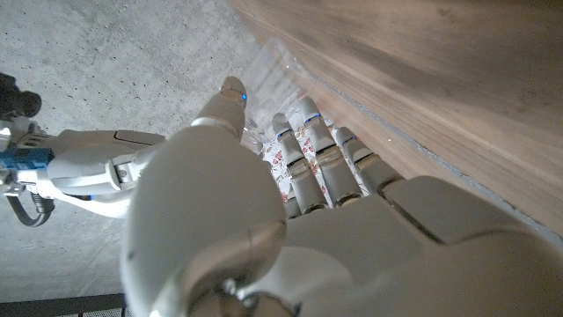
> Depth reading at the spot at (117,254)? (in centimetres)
101.4 cm
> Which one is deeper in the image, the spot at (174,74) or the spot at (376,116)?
the spot at (174,74)
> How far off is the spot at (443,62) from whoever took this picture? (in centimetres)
11.7 cm
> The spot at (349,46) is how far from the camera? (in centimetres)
19.4 cm
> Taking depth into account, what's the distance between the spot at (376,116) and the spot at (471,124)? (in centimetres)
14.6 cm
